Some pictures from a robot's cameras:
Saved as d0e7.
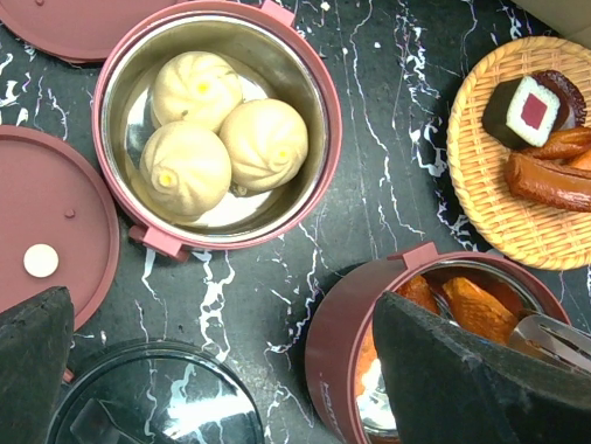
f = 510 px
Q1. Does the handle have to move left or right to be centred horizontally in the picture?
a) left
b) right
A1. b

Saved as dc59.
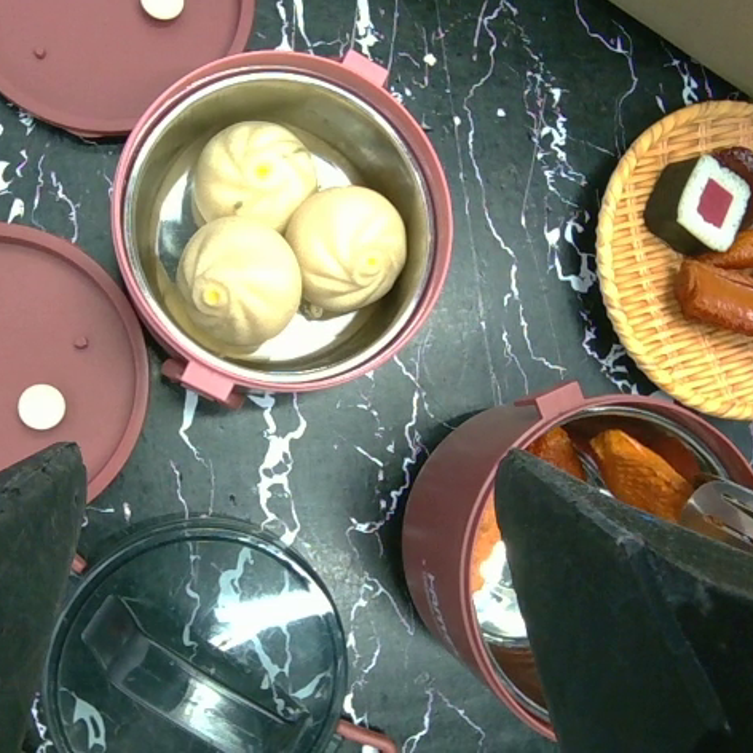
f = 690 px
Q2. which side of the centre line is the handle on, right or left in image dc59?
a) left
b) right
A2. a

